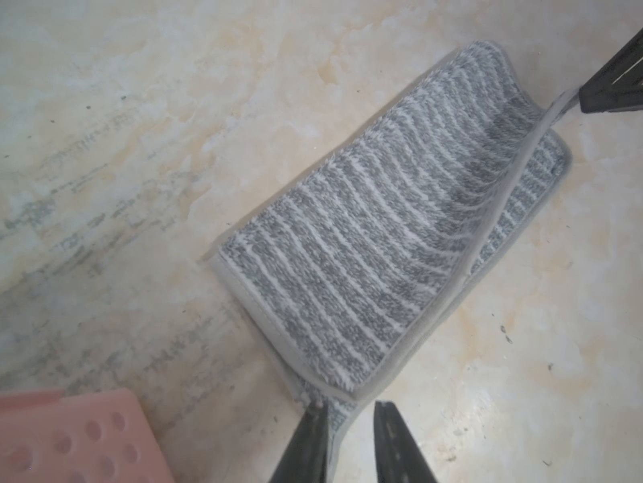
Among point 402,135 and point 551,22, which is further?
point 551,22

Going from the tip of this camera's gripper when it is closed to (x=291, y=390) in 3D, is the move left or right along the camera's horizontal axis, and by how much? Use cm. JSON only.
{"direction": "left", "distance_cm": 2.3}

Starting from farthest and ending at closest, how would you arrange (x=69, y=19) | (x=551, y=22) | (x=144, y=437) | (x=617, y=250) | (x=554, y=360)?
(x=551, y=22) > (x=69, y=19) > (x=617, y=250) > (x=554, y=360) > (x=144, y=437)

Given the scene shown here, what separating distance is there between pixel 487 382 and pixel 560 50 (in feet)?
0.898

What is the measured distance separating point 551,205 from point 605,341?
90mm

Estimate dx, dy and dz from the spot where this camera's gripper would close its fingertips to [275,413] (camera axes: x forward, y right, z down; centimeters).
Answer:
(5.1, -3.1, 3.4)

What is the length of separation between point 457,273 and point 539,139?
12.5cm

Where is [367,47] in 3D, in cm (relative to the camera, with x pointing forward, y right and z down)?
(21.8, 3.8, -14.6)

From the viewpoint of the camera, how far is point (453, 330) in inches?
6.29

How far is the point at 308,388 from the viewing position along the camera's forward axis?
0.147 m

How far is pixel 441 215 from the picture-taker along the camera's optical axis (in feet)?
0.580

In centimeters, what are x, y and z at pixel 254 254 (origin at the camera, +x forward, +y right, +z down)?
(16.6, -3.9, 0.8)

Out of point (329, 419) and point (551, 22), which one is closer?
point (329, 419)

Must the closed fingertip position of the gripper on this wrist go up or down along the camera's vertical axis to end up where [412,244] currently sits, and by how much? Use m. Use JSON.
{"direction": "up", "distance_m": 0.051}

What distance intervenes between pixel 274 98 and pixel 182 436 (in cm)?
20.3

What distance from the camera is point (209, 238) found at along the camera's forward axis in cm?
17.0

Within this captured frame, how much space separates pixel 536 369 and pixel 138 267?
0.808 feet

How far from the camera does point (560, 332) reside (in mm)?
162

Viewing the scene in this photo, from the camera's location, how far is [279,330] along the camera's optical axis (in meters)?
0.154

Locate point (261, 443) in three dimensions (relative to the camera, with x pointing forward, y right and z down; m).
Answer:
(0.141, -0.031, 0.099)

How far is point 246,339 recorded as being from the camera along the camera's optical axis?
0.155 meters

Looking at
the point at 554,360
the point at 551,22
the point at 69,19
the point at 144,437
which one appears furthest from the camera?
the point at 551,22

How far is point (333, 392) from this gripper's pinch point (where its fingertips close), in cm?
5.7

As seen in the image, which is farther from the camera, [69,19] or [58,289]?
[69,19]

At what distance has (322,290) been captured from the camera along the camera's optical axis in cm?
16.1

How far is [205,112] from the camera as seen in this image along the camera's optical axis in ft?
0.641

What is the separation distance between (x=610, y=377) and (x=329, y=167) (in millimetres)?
219
